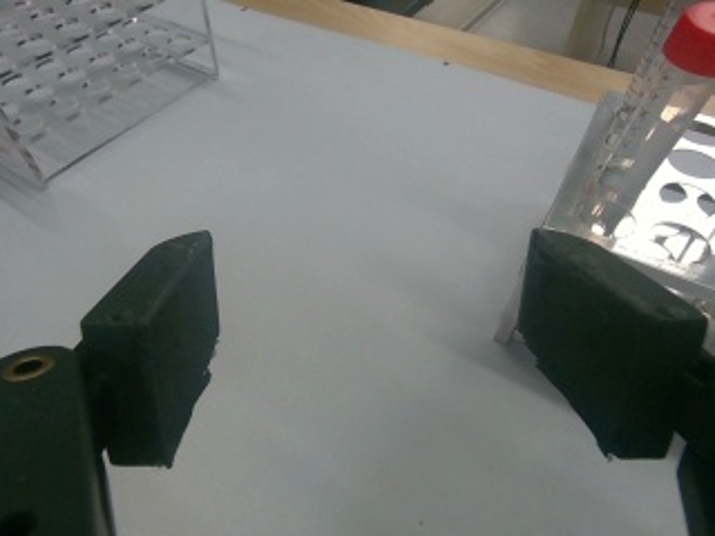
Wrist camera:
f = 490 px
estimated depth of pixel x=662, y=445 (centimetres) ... 7.6
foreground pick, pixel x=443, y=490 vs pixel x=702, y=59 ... pixel x=702, y=59
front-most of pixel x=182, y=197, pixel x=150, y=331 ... pixel x=150, y=331
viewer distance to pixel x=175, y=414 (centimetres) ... 7.5
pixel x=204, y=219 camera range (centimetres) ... 26.7
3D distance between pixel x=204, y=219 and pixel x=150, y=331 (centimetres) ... 21.1
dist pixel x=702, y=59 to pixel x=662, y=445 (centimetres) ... 11.2
